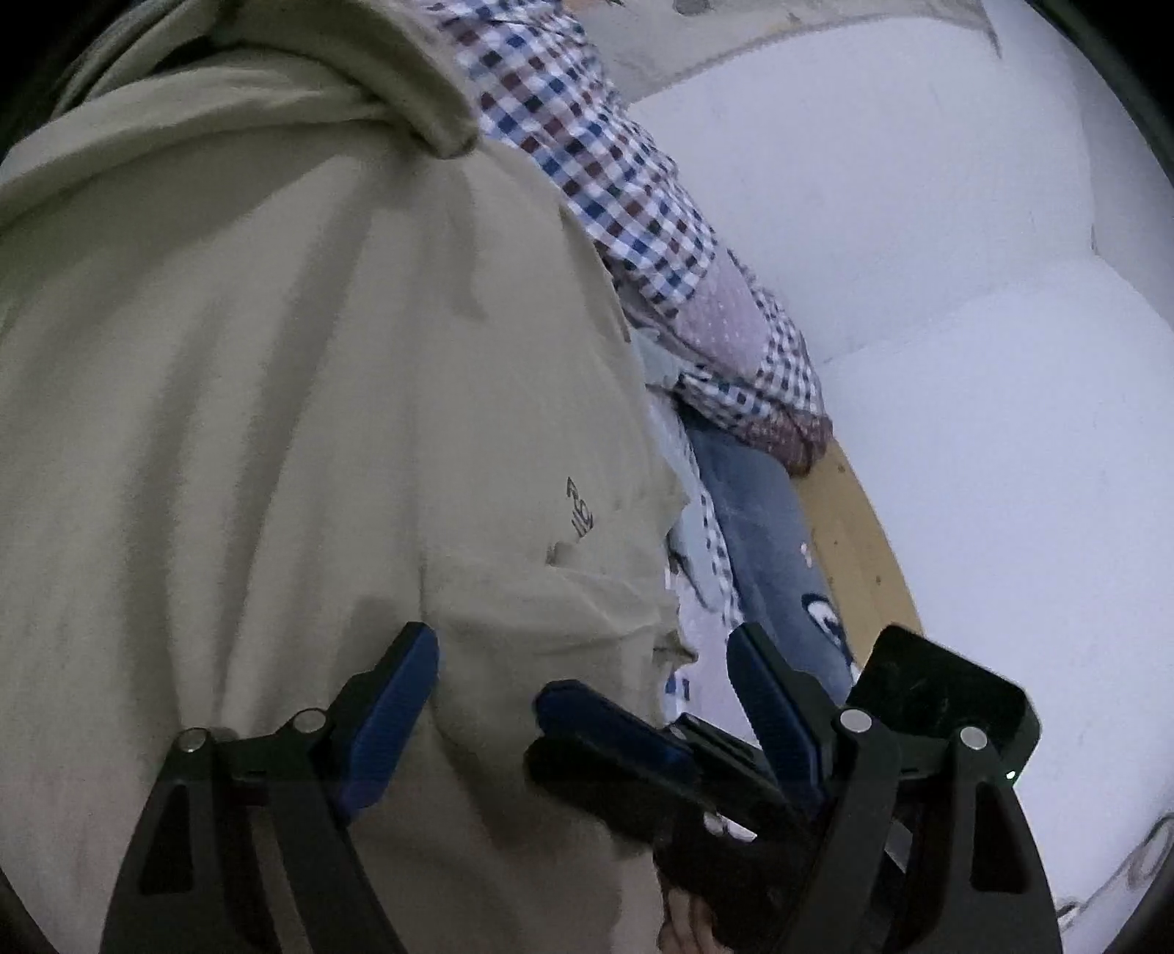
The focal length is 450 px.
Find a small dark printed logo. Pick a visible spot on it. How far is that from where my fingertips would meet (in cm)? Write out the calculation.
Where the fingertips would meet: at (576, 625), depth ≈ 13.1 cm
Small dark printed logo: at (580, 518), depth ≈ 29.3 cm
Forward = object depth - fingertip depth = 29.3 - 13.1 = 16.2 cm
Right of the fingertips ≈ 0.2 cm
Down from the fingertips ≈ -2.8 cm
Total distance = √(forward² + right² + down²) = √(16.2² + 0.2² + (-2.8)²) = 16.4 cm
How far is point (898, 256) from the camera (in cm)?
104.1
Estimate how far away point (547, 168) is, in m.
0.522
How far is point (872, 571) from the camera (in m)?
0.963
